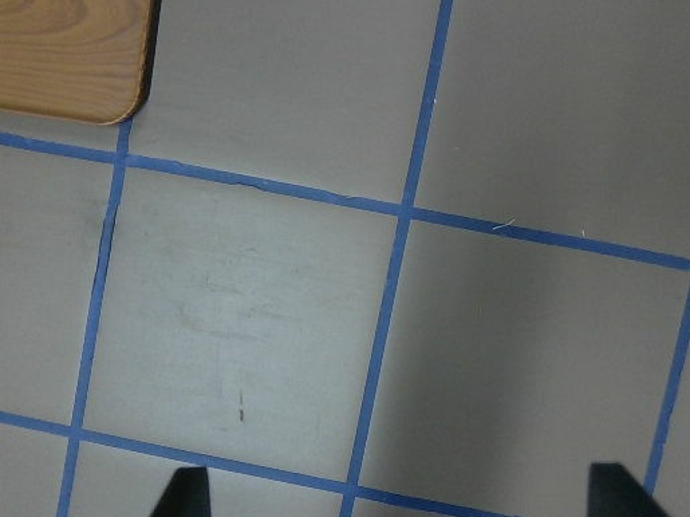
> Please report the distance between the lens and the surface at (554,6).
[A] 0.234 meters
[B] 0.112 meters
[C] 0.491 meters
[C] 0.491 meters
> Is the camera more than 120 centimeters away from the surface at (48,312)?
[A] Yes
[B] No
[B] No
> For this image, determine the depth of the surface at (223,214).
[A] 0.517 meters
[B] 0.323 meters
[A] 0.517 meters
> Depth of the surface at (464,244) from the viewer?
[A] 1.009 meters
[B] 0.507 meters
[B] 0.507 meters
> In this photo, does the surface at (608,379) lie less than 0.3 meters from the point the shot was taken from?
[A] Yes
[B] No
[B] No
